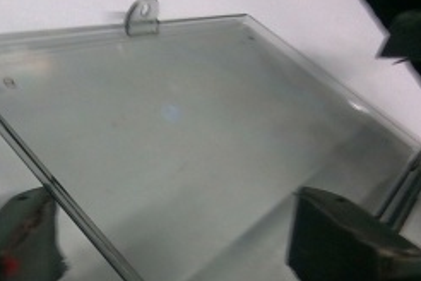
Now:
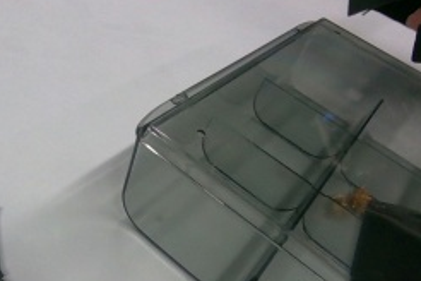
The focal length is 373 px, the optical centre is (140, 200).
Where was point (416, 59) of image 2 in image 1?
moved
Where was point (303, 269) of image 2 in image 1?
moved
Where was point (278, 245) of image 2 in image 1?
moved
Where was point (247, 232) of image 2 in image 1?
moved
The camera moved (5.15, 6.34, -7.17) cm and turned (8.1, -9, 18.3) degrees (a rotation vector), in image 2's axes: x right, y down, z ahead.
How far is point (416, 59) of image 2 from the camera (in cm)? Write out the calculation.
In image 1: it moved, so can't triangulate
Depth ≈ 21.6 cm
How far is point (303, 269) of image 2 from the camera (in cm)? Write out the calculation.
In image 1: it moved, so can't triangulate
Depth ≈ 11.2 cm
